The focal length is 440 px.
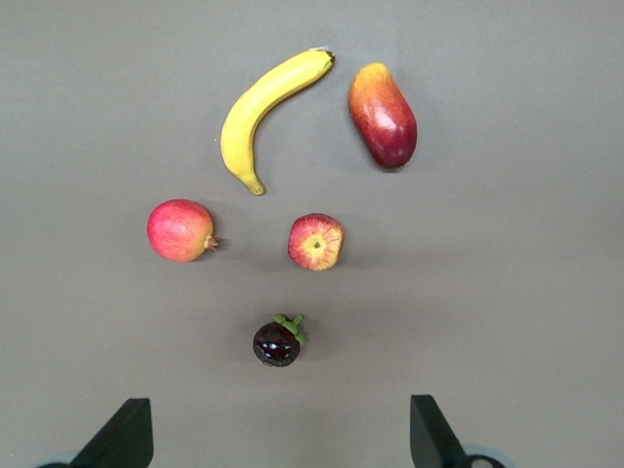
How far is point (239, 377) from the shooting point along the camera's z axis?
615 millimetres

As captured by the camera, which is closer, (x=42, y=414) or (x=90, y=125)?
(x=90, y=125)

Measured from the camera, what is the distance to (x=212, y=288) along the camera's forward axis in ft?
1.940

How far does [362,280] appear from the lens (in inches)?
22.78

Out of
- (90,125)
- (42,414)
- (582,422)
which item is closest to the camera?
(90,125)

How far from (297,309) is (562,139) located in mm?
394

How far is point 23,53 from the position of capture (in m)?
0.543

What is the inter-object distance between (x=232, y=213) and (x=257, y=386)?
0.248 metres

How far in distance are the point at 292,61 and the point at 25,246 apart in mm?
434

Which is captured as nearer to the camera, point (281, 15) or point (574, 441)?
point (281, 15)

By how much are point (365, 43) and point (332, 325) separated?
0.359 meters

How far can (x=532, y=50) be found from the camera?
51.5 cm

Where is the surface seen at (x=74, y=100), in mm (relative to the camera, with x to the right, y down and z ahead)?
(-300, -168, 551)

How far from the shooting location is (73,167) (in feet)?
1.862

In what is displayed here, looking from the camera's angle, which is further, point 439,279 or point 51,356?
point 51,356

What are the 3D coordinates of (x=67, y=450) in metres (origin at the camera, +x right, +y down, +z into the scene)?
(-0.370, 0.327, 0.652)

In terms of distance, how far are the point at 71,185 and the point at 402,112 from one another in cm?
42.9

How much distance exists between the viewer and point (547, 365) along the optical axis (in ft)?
1.927

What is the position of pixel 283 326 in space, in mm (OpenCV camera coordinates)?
(-36, 119, 560)

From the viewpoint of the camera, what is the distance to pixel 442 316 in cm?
58.2

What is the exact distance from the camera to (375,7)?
51.5cm

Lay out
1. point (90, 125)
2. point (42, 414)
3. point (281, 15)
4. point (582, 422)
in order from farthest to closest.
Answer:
point (42, 414), point (582, 422), point (90, 125), point (281, 15)

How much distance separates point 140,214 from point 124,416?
0.481m
